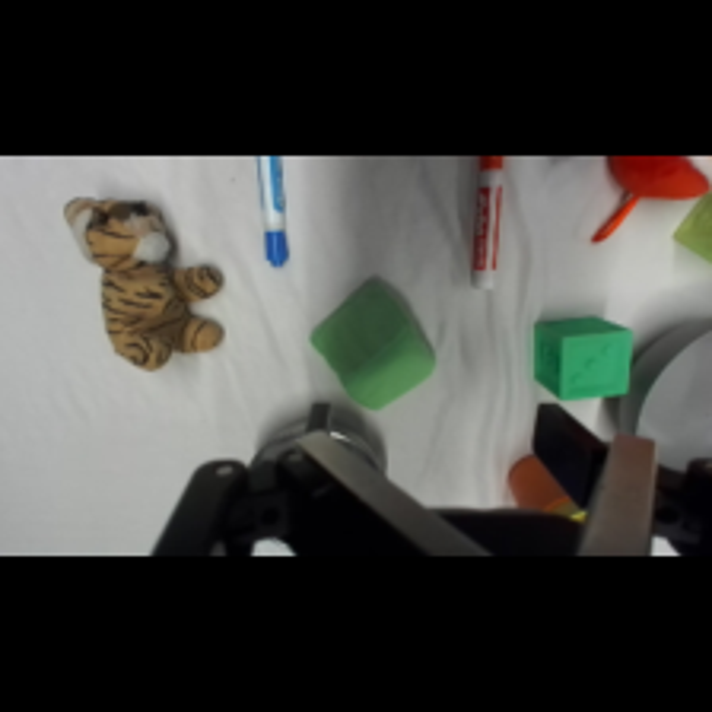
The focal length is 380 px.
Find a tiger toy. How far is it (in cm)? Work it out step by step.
Pixel: (144, 281)
Opposite edges: (127, 201), (181, 350)
Apparent size = sqrt((181 - 127)**2 + (350 - 201)**2) = 158 px
Real size ~ 12.5 cm
Distance from the camera = focal length * real size / apparent size = 380 * 12.5 / 158 = 30.1 cm
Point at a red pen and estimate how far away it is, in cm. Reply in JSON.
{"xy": [484, 220], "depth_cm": 31.2}
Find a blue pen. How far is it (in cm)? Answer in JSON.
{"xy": [274, 211], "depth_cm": 31.5}
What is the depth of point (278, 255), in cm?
32.5
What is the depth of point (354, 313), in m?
0.336
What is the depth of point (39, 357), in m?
0.366
